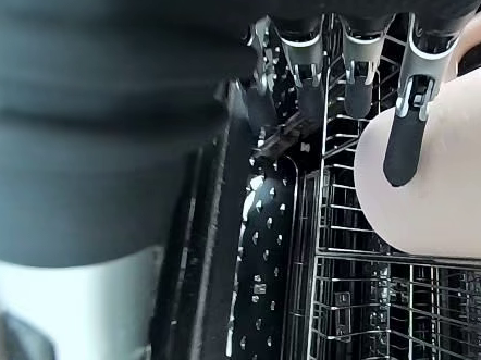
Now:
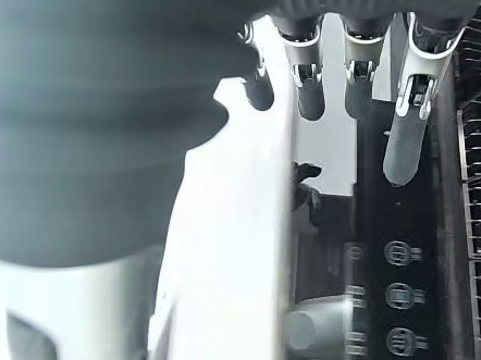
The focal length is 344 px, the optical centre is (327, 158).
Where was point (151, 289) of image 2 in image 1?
on the gripper
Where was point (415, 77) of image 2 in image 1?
on the gripper
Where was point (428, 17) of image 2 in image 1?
on the gripper
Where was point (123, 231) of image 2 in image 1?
on the gripper
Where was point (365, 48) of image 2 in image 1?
on the gripper
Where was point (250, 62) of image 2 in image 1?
on the gripper
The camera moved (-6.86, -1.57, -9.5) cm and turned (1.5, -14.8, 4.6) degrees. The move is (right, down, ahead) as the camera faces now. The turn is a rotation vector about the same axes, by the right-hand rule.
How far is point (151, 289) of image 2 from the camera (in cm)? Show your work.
In image 1: it moves with the camera, so can't triangulate
Depth ~ 7.8 cm
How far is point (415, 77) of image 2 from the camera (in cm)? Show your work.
In image 1: it moves with the camera, so can't triangulate
Depth ~ 11.6 cm
